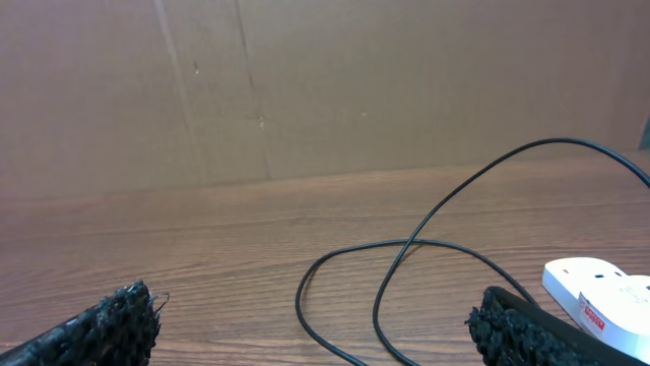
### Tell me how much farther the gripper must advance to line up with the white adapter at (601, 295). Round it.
Around 5 in

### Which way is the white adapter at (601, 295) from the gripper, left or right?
Right

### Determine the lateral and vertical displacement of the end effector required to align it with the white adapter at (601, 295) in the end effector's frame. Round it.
Right: 8 in, then down: 4 in

